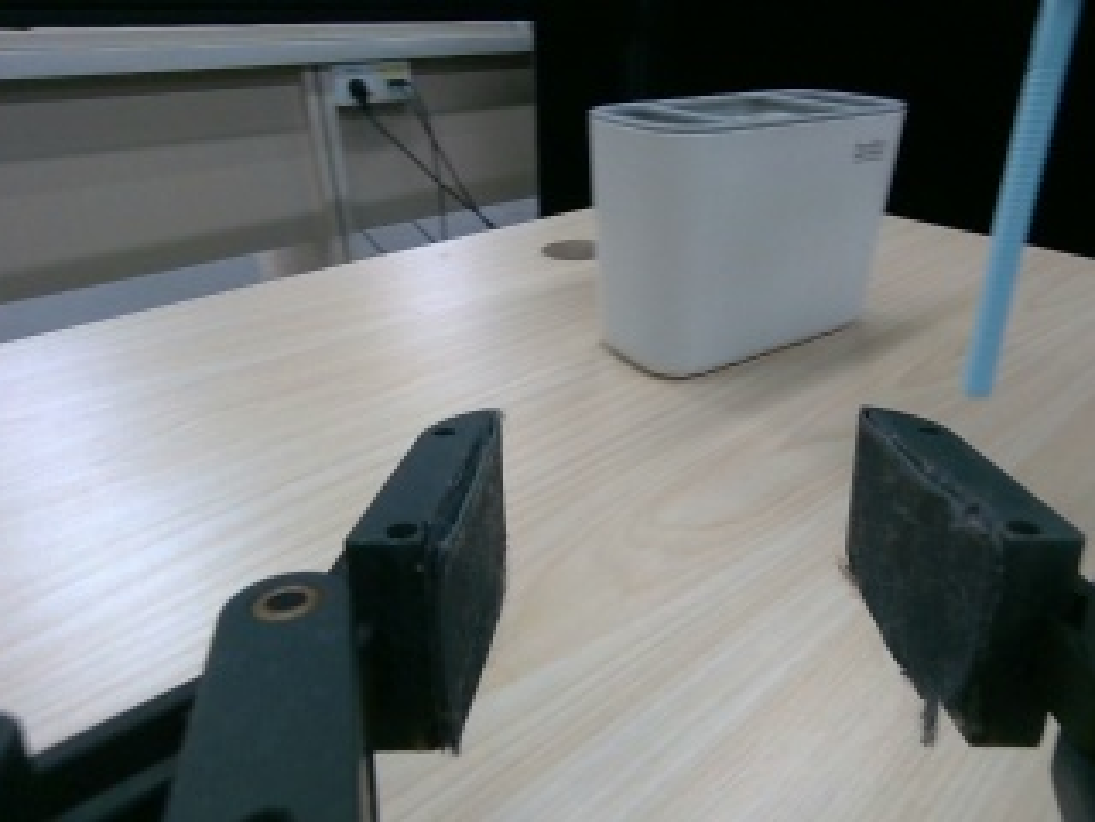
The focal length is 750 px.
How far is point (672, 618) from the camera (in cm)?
21.8
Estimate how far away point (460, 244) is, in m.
0.529
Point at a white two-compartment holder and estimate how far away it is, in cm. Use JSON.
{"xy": [744, 220], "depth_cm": 32.1}
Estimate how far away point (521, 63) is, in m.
1.760
